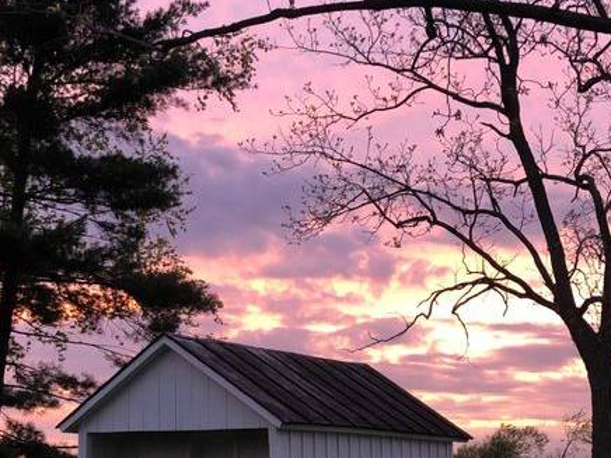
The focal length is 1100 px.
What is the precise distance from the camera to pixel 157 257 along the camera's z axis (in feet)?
88.3

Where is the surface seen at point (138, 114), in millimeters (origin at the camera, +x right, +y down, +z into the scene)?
(-3881, -2659, 25660)

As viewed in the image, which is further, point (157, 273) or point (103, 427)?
point (157, 273)

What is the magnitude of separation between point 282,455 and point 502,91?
12.6m

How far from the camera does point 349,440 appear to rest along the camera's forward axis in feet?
56.5

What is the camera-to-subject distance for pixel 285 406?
1582 centimetres

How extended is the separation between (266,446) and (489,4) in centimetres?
947

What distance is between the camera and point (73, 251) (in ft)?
79.0

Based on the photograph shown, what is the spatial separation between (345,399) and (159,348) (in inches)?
132

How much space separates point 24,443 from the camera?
2418cm

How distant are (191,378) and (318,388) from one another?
2.48 m

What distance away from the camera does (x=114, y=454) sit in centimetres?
1852

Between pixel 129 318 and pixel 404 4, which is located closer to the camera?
pixel 404 4

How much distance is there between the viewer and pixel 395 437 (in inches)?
731

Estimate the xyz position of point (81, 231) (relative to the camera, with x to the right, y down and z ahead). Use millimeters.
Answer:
(-4977, 64, 24554)

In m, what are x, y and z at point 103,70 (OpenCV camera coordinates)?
(-4.57, -3.57, 25.03)

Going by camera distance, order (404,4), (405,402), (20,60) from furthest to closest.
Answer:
(20,60) → (405,402) → (404,4)

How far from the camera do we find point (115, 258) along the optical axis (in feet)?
80.7

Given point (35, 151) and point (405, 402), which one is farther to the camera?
point (35, 151)

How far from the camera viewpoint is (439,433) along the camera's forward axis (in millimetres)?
19666

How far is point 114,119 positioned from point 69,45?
7.61ft

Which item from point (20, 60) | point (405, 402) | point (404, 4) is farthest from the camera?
point (20, 60)

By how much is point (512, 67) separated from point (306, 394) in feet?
35.9
